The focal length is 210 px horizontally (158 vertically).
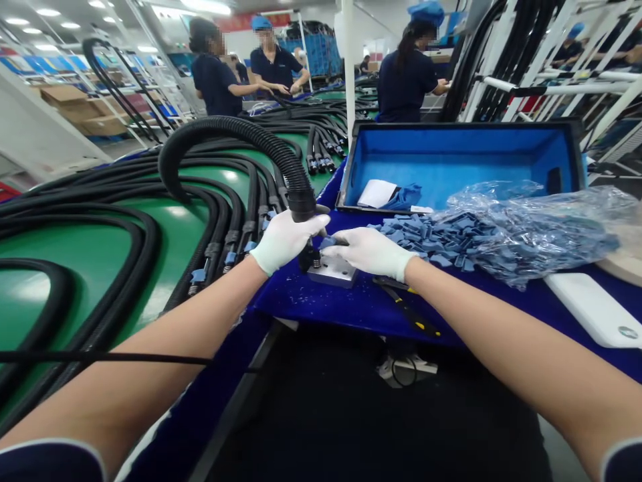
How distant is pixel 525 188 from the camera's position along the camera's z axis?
0.61 metres

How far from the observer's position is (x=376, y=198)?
73.9 centimetres

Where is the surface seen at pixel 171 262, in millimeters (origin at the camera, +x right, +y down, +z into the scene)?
(-424, 83, 657)

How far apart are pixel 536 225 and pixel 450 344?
321 millimetres

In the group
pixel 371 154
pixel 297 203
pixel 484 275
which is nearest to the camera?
pixel 297 203

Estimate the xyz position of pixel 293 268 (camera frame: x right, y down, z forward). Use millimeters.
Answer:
(-59, 81, 470)

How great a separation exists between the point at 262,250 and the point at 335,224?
26.3cm

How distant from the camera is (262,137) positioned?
29.0cm

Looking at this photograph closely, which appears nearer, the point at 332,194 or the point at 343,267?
the point at 343,267

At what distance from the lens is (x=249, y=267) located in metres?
0.31

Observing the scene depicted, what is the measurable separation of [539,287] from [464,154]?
0.65 metres

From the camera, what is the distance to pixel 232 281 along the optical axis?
0.971 feet

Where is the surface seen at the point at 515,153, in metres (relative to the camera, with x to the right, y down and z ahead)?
(0.702, -0.421, 0.682)

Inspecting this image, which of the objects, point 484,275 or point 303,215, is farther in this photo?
point 484,275

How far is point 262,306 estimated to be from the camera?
41.8cm

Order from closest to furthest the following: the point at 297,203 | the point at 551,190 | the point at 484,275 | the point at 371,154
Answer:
the point at 297,203, the point at 484,275, the point at 551,190, the point at 371,154

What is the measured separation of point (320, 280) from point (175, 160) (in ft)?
1.43

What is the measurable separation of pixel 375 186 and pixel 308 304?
23.29 inches

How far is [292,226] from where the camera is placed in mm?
331

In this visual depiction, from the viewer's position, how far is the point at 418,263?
26.8cm

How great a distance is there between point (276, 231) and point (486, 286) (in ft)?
1.41

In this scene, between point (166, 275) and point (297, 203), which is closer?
point (297, 203)

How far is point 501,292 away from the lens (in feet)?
1.23
